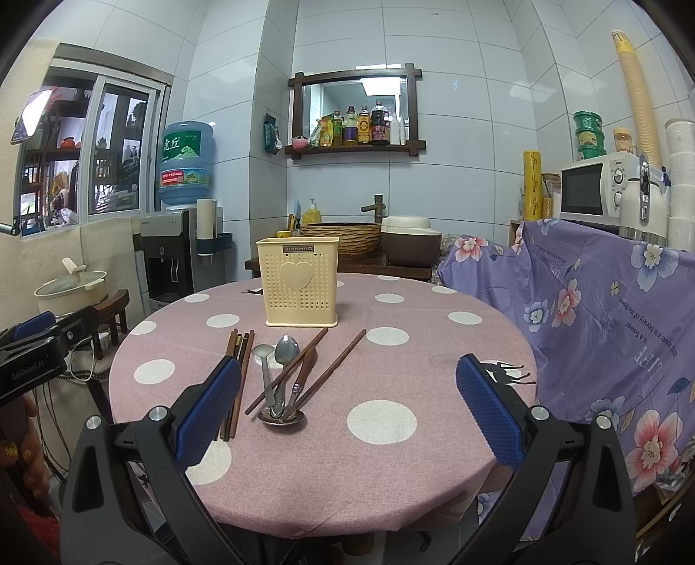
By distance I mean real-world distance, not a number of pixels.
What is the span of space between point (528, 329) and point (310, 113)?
1557 millimetres

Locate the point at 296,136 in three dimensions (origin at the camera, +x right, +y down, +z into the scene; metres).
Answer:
(-0.301, -0.837, 1.370)

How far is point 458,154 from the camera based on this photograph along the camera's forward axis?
1.23m

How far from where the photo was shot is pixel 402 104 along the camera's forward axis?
122.4 centimetres

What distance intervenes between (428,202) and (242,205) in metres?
0.94

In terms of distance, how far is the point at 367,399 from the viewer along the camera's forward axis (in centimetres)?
28.1

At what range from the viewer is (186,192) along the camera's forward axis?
3.180ft

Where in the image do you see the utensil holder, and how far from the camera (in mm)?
(299, 282), 452 mm

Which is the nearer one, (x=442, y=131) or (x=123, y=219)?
(x=123, y=219)

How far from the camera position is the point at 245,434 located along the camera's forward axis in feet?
0.71

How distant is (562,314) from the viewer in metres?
0.64

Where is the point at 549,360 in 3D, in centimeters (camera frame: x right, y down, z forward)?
(64.9, 25.8, 65.0)

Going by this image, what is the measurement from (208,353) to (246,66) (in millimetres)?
1353

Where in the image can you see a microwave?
(594, 184)

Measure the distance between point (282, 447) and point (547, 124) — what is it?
164.9cm

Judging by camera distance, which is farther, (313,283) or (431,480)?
(313,283)

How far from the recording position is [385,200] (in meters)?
1.39

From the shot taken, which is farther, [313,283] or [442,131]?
[442,131]

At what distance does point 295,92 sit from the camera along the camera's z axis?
50.70 inches

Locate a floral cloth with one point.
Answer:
(608, 313)
